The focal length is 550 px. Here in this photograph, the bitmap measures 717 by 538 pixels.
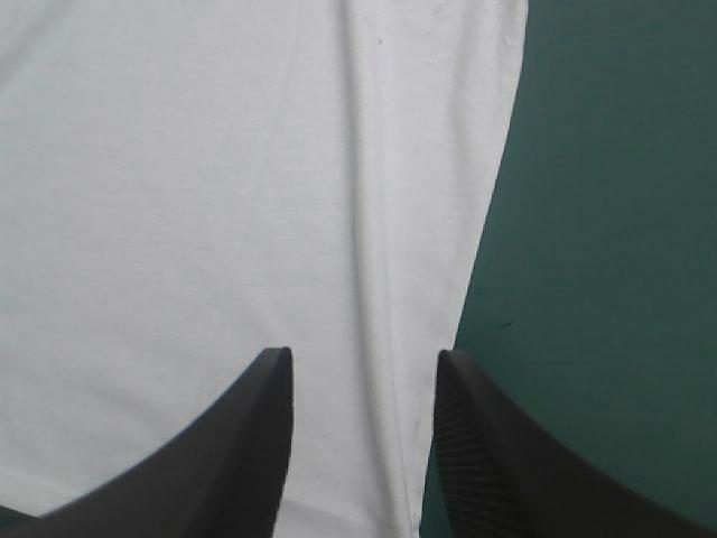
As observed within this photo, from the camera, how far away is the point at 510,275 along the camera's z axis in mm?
319

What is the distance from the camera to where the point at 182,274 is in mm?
342

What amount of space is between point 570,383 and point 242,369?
188 millimetres

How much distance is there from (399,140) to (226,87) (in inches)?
4.56

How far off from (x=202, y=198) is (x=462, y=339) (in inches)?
7.06

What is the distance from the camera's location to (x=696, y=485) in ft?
0.97

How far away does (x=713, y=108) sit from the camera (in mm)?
318

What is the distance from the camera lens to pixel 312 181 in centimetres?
33.9

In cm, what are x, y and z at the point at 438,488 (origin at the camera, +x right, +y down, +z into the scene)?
(4.5, 13.7, 31.1)

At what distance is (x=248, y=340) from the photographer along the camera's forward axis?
0.33m

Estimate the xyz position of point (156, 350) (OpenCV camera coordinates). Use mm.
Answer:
(-122, 65, 338)

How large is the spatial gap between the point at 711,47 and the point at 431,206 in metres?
0.18

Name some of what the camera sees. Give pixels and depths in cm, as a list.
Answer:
- teal-green cover [616,223]: 31.6 cm
- white T-shirt [225,167]: 34.6 cm

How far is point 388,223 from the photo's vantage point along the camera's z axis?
328 mm

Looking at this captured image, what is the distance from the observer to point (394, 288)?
1.059 feet
